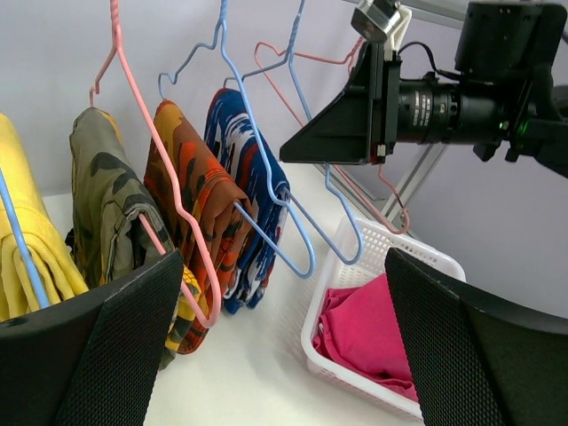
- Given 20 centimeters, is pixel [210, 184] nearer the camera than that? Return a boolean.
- false
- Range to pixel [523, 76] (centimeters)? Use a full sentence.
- Pixel [523, 76] is at a depth of 27.9 centimeters.
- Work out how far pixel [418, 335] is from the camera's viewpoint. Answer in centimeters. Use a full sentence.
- Relative to the camera, pixel [418, 335] sits at a depth of 11.3 centimeters.
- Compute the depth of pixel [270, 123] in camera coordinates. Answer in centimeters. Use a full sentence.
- Seen from the camera, pixel [270, 123] lies at a depth of 89.7 centimeters.
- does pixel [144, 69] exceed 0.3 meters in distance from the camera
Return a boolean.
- true
